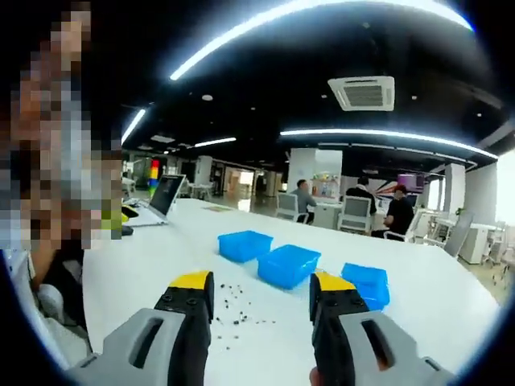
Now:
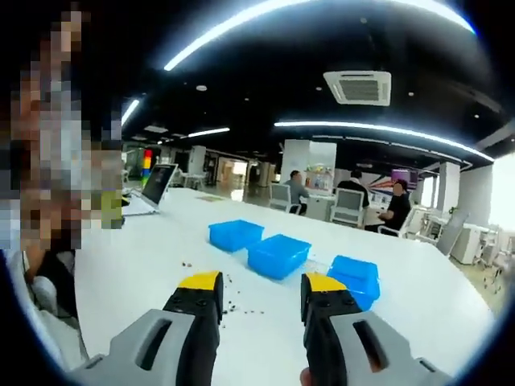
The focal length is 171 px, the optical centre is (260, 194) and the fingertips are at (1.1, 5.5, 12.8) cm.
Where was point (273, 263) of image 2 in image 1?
[283, 273]
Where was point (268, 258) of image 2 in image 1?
[278, 268]
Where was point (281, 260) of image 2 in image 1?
[291, 270]
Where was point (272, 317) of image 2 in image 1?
[283, 327]
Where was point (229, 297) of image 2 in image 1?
[240, 308]
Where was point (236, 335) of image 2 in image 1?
[246, 344]
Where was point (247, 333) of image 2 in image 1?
[258, 342]
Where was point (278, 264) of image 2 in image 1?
[287, 274]
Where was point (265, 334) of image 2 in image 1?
[276, 343]
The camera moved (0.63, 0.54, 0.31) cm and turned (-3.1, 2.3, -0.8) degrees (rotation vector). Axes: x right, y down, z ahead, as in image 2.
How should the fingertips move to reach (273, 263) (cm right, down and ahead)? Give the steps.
Same point in image 1: (283, 273)
Lens distortion: small
With the camera's turn undone = (283, 273) rotated by (3.1, -2.3, 0.8) degrees = (275, 262)
Disparity in x = 275 − 273 = 2 px, too small to triangulate
Depth by eye ≈ 37.2 cm
Right of the camera ≈ 2.8 cm
Down from the camera ≈ 16.0 cm
From the fingertips = (right, down, depth) − fingertips = (2.8, 16.0, 37.2) − (1.1, 5.5, 12.8) = (1.7, 10.5, 24.4) cm
Between the fingers? no
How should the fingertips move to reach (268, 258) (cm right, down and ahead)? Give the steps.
Same point in image 1: (278, 268)
Lens distortion: small
With the camera's turn undone = (278, 268) rotated by (3.1, -2.3, 0.8) degrees = (270, 257)
Disparity in x = 270 − 268 = 2 px, too small to triangulate
Depth by eye ≈ 38.0 cm
Right of the camera ≈ 1.7 cm
Down from the camera ≈ 15.1 cm
From the fingertips = (right, down, depth) − fingertips = (1.7, 15.1, 38.0) − (1.1, 5.5, 12.8) = (0.6, 9.6, 25.2) cm
Between the fingers? no
